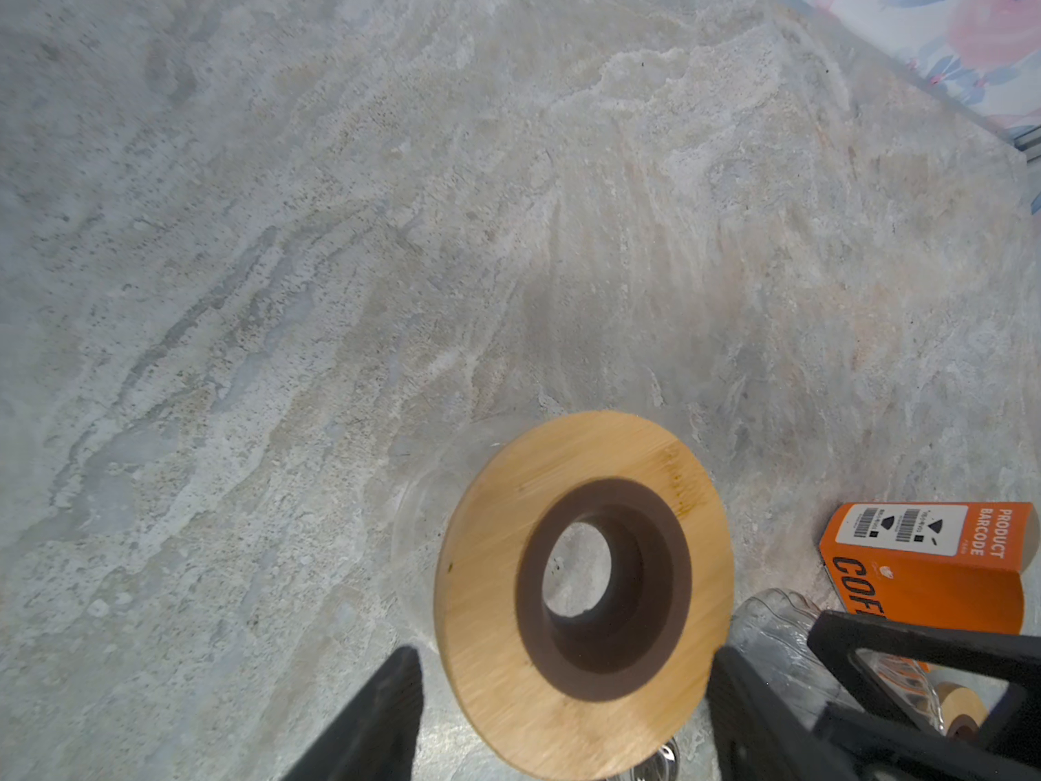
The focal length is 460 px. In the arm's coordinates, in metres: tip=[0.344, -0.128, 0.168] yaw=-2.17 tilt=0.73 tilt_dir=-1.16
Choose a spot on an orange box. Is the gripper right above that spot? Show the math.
Orange box: at (927, 565)
Going straight down, the gripper lands at: (512, 622)
Error right in the picture ~ 0.298 m
Error up in the picture ~ -0.019 m (as if seen from straight overhead; perspective puts the point's pixel above the landing spot)
Picture right, in the arm's axes = (cos(yaw), sin(yaw)) = (cos(-2.17), sin(-2.17)) = (-0.564, -0.826)
Picture up, in the arm's axes = (-sin(yaw), cos(yaw)) = (0.826, -0.564)
Move = error right * picture right + error up * picture up = 0.298 * (-0.564, -0.826) + (-0.019) * (0.826, -0.564) = (-0.184, -0.235) m
Goal = tip + move = (0.344, -0.128) + (-0.184, -0.235) = (0.160, -0.363) m
Length of the move = sqrt((-0.184)**2 + (-0.235)**2) = 0.298 m
Lined up (within 0.02 m)? 0.298 >= 0.02, so no
